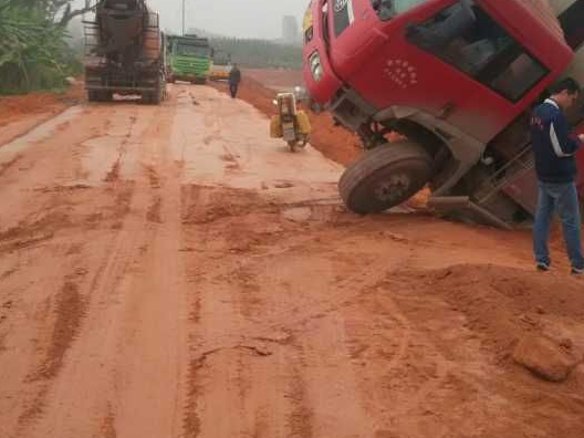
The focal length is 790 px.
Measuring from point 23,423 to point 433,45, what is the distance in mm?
4855

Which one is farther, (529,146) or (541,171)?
(529,146)

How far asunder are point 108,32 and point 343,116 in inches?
603

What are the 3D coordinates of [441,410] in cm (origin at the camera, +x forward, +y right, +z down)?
(411, 78, 99)

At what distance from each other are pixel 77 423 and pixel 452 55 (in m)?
4.88

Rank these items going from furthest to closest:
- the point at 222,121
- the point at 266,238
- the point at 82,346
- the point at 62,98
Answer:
the point at 62,98
the point at 222,121
the point at 266,238
the point at 82,346

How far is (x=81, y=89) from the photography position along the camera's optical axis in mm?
29455

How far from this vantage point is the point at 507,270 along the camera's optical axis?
19.9 ft

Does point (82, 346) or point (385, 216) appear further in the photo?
point (385, 216)

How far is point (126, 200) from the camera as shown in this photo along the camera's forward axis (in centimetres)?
924

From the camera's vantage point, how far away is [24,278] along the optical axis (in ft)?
20.5

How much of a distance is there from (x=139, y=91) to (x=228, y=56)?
21663mm

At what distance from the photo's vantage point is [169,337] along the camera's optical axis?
5089 millimetres

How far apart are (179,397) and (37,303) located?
1834 millimetres

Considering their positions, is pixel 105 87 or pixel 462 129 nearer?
pixel 462 129

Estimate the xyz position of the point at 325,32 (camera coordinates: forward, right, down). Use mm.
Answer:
(8159, 354, -1939)

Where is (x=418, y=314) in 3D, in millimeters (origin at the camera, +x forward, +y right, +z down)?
(5469, 881, 660)

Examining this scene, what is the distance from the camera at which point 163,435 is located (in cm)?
392

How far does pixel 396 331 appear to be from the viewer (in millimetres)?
5169

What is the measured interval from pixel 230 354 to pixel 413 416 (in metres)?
1.28

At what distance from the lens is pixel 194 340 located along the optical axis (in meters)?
5.05

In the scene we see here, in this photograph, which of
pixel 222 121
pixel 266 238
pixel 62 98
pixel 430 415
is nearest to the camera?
pixel 430 415

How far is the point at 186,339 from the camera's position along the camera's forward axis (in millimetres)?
5066
